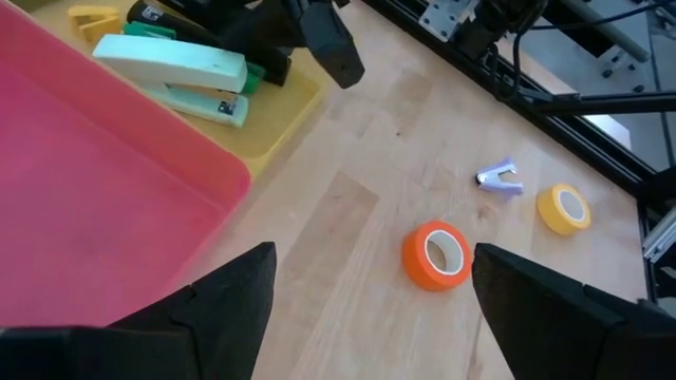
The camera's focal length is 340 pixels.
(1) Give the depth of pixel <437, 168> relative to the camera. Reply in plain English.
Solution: Along the camera's viewing axis, pixel <437, 168> is 39.7 cm out.
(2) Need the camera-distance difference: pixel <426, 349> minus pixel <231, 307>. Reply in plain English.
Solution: Pixel <426, 349> sits deeper in the scene than pixel <231, 307>, by 21.7 cm.
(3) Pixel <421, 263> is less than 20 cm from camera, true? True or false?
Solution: false
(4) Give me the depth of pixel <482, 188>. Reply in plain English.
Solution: Looking through the camera, pixel <482, 188> is about 40.7 cm away.
